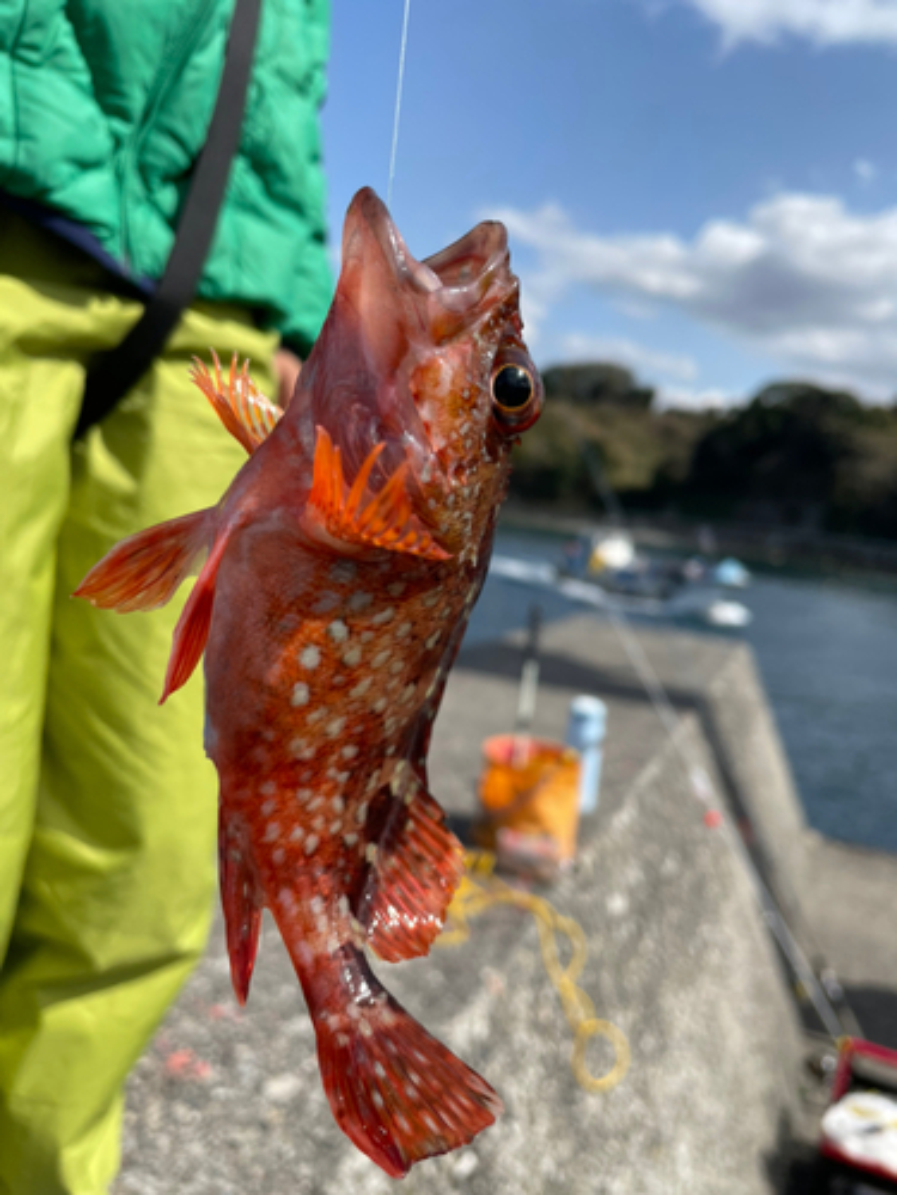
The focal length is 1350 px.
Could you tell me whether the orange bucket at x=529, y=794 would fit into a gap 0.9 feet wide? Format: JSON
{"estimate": true}

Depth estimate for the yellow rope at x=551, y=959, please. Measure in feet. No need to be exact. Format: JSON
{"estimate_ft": 7}

